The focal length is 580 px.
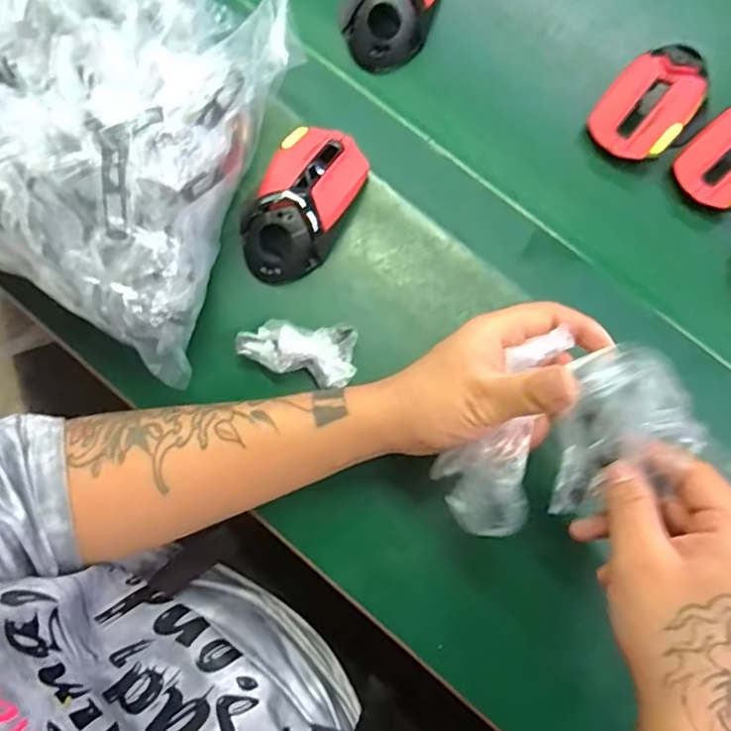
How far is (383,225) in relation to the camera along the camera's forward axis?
44.3 centimetres

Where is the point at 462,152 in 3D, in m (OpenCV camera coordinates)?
(0.079, -0.174, 0.471)

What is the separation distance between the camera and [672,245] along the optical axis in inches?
17.80

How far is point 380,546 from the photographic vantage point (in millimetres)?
400

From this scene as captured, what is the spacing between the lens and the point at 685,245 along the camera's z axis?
0.451m

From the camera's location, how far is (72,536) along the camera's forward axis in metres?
0.346

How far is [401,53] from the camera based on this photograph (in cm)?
46.8

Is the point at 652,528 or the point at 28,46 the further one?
the point at 28,46

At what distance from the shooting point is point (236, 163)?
39.0 centimetres

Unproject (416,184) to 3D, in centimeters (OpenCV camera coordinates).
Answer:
(4.2, -14.8, 47.4)

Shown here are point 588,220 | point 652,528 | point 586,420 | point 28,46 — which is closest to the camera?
point 652,528

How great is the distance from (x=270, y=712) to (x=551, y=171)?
0.433 meters

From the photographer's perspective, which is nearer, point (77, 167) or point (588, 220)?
point (77, 167)

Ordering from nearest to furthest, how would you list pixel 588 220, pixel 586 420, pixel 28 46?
pixel 586 420, pixel 28 46, pixel 588 220

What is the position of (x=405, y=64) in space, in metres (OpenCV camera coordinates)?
(0.033, -0.249, 0.479)

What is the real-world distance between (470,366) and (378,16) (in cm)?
30.1

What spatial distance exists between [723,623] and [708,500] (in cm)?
5.7

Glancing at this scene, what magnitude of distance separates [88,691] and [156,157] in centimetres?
28.8

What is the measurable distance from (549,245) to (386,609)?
11.34 inches

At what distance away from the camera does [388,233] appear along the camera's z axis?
44.2 cm

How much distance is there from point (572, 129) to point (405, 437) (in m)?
0.299

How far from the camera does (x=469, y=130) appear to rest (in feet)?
1.554
